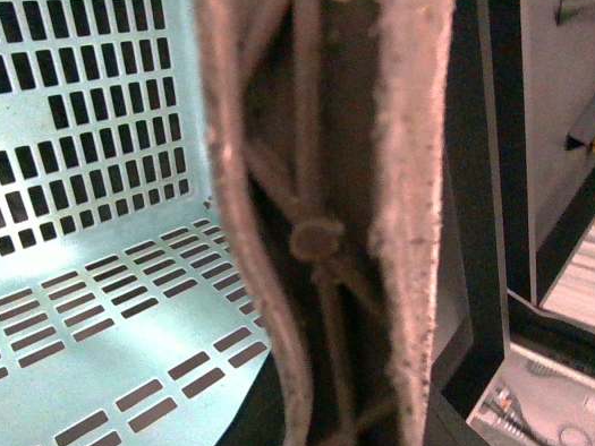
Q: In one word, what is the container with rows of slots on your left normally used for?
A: Storage
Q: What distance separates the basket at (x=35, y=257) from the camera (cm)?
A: About 30.3 cm.
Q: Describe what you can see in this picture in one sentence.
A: A brown ribbed gripper finger reaches down in front of a pale blue-green plastic basket with rows of slots, with black frame-like parts and a light surface to the right.
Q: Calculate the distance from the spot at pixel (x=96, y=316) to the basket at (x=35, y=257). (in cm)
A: Approximately 6.7 cm.
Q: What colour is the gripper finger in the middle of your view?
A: Reddish brown
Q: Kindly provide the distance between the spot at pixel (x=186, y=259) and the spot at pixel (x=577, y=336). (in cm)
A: 88.3 cm
